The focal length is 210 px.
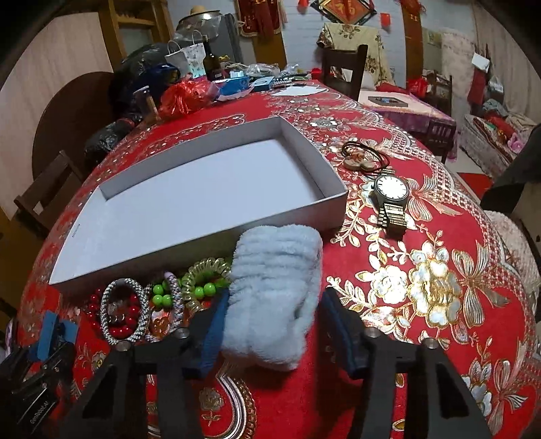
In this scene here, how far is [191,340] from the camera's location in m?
0.072

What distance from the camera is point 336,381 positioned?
0.095m

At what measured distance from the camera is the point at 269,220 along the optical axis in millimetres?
135

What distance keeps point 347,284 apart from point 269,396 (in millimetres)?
88

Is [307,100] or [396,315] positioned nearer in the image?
[396,315]

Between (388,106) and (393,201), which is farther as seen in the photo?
(388,106)

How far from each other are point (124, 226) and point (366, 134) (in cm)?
37.1

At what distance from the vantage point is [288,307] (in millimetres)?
93

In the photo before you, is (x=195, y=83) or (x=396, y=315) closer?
(x=396, y=315)

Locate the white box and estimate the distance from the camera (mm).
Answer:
(199, 199), 219 mm

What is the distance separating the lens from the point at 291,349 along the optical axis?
0.289 feet

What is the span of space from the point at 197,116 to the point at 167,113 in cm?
16.8

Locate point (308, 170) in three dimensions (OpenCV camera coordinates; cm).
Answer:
(4.0, -7.7, 21.6)

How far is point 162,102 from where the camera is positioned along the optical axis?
57.7cm

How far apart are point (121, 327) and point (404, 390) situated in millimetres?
204

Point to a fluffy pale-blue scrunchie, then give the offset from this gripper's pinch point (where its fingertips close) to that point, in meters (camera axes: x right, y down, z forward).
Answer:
(273,293), offset (0.000, -0.011, -0.032)

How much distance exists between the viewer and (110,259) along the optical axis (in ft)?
0.612

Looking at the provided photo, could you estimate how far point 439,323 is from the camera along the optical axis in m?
0.098

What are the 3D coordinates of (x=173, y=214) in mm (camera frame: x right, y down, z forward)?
(-108, -28, 211)
